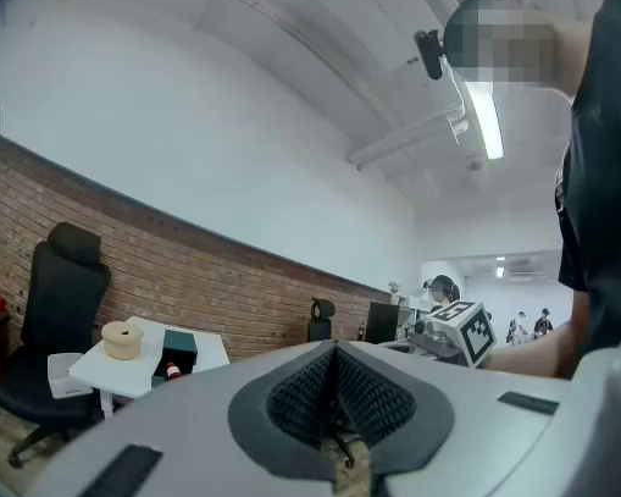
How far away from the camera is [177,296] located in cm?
111.9

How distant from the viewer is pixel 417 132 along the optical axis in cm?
143.9

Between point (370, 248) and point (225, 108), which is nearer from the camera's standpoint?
point (225, 108)

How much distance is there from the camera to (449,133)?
1305 millimetres

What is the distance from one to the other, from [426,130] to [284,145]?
1.37 meters

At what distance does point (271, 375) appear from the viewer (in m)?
0.07

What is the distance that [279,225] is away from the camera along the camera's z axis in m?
1.49

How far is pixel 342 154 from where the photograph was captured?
202.2 cm

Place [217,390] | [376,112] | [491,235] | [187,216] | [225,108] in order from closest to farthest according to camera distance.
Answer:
[217,390] < [187,216] < [225,108] < [376,112] < [491,235]

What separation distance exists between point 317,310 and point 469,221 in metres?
2.80

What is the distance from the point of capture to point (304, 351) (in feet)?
0.30

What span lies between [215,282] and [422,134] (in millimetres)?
2262

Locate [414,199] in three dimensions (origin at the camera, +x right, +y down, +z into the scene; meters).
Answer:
(1.822, -0.877, 2.890)

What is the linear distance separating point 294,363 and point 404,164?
2836mm

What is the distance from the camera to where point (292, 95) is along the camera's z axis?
1645mm

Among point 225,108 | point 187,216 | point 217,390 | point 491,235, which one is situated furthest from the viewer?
point 491,235

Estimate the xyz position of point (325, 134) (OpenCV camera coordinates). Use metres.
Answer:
(0.143, -1.285, 1.880)

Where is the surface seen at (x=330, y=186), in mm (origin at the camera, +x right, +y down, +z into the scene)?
(197, -652, 1854)

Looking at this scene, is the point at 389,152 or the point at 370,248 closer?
the point at 389,152

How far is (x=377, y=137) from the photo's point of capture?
2016 mm

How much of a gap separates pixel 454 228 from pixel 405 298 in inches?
56.47

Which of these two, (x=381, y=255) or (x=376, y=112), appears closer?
(x=376, y=112)

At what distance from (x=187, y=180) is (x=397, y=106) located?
7.056ft
